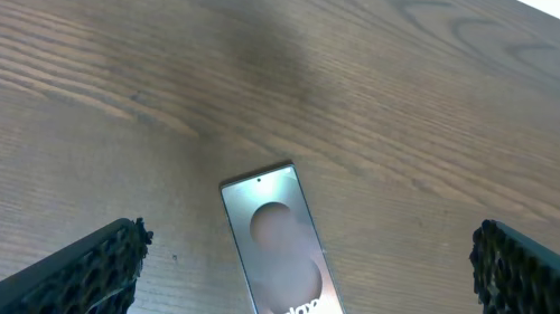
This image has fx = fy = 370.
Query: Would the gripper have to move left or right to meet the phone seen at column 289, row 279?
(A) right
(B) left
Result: (B) left
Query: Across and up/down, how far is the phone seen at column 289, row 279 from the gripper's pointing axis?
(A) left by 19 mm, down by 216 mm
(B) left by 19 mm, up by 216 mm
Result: (A) left by 19 mm, down by 216 mm
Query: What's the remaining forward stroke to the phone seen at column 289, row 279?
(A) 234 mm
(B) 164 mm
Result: (B) 164 mm
